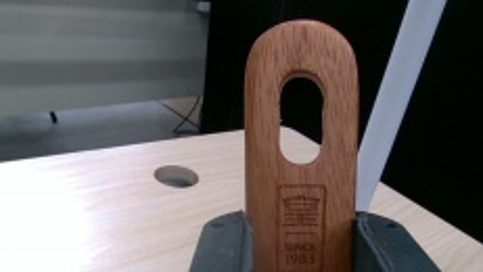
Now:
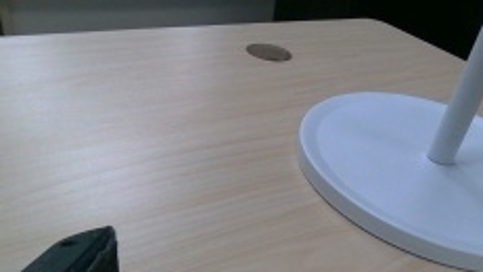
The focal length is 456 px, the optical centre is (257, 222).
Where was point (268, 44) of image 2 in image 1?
[176, 166]
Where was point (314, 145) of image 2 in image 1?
out of view
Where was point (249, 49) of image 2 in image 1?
[157, 173]
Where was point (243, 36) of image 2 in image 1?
[154, 158]
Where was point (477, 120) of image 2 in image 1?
hidden
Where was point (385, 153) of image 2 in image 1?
out of view
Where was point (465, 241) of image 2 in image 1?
out of view
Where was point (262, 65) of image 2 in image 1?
[168, 193]
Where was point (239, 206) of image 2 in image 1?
out of view
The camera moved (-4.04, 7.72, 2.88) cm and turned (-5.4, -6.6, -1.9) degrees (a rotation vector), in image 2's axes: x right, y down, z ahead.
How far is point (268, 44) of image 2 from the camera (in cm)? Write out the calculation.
Match in image 1: (176, 166)
Lens distortion: small
Without the rotation = (176, 166) rotated by (5.4, 6.6, 1.9) degrees = (231, 121)
Shift in y = 121 − 44 = 77 px
Pixels from centre = 121 − 222 = -101 px
Depth = (focal length × move down − pixels from centre × move ahead) / shift = (456 × 7.72 − (-101) × 2.88) / 77 = (3520.32 − (-290.88)) / 77 = 3811.2 / 77 = 49.5 cm
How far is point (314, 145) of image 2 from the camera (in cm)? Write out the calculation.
Match in image 1: out of view, so can't triangulate
Estimated depth ≈ 31.9 cm
